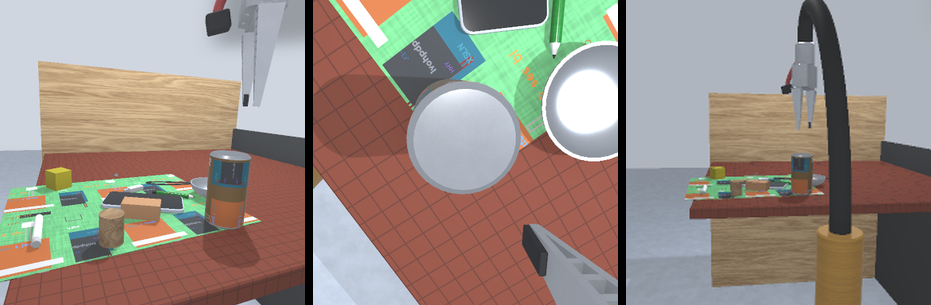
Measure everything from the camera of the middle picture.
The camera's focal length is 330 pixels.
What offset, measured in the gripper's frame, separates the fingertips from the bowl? right 16.7 cm, up 3.1 cm, forward 19.8 cm
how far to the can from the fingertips 8.5 cm
